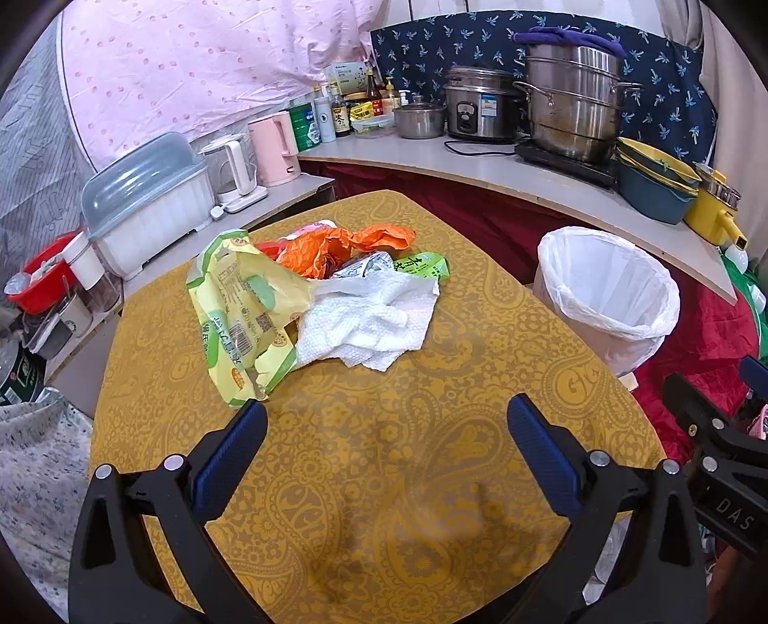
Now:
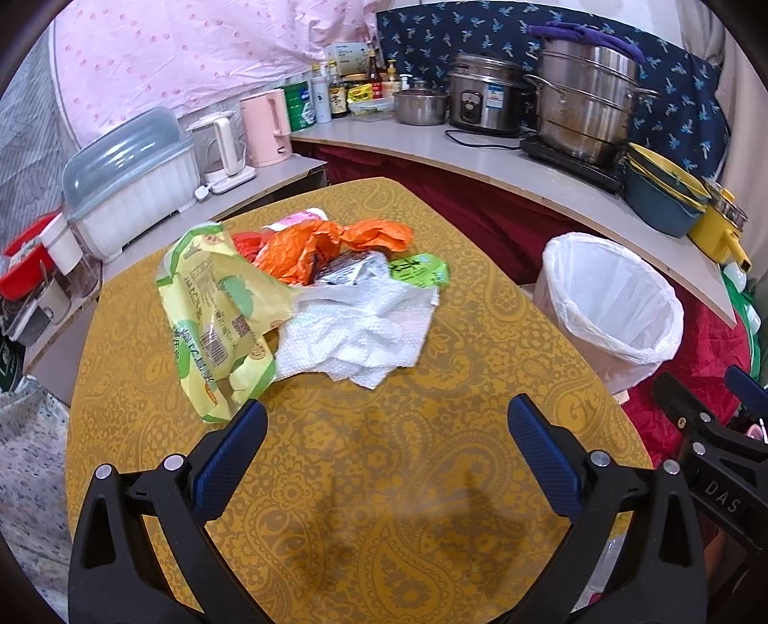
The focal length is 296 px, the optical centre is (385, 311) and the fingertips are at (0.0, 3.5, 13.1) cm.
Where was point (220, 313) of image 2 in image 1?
[245, 309]
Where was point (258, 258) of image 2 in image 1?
[278, 260]
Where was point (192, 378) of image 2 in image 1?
[220, 366]
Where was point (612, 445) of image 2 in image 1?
[613, 415]
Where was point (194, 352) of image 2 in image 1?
[223, 338]
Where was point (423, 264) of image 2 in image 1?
[424, 261]
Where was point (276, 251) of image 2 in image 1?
[293, 254]
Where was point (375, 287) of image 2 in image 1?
[382, 279]
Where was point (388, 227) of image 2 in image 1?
[391, 229]
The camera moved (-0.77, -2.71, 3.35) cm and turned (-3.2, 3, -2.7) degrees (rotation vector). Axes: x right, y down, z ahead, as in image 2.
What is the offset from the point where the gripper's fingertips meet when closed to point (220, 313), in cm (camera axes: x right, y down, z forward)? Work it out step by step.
Match in image 1: (245, 309)
Lens distortion: noticeable, but triangulation still works here
With the camera's turn undone = (245, 309) rotated by (3.2, -3, 2.7) degrees = (226, 285)
Shift in y = 285 - 313 = -28 px
Pixels from centre = 285 - 311 = -26 px
Depth = (focal length * move down - pixels from centre * move ahead) / shift = (296 * (-2.71) - (-26) * 3.35) / (-28) = (-802.16 - (-87.1)) / (-28) = -715.06 / (-28) = 25.5 cm
Right of the camera ≈ -16.0 cm
Down from the camera ≈ 0.1 cm
From the fingertips = (right, down, depth) - fingertips = (-16.0, 0.1, 25.5) - (0.0, 3.5, 13.1) = (-16.0, -3.4, 12.4) cm
Would closing now pinch that exact spot? no
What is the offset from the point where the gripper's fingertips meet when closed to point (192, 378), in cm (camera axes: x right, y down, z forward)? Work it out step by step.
Match in image 1: (220, 366)
Lens distortion: too large to triangulate
Depth ≈ 22.0 cm
Right of the camera ≈ -17.4 cm
Down from the camera ≈ 6.0 cm
From the fingertips = (right, down, depth) - fingertips = (-17.4, 6.0, 22.0) - (0.0, 3.5, 13.1) = (-17.4, 2.5, 8.9) cm
Would closing now pinch that exact spot? no
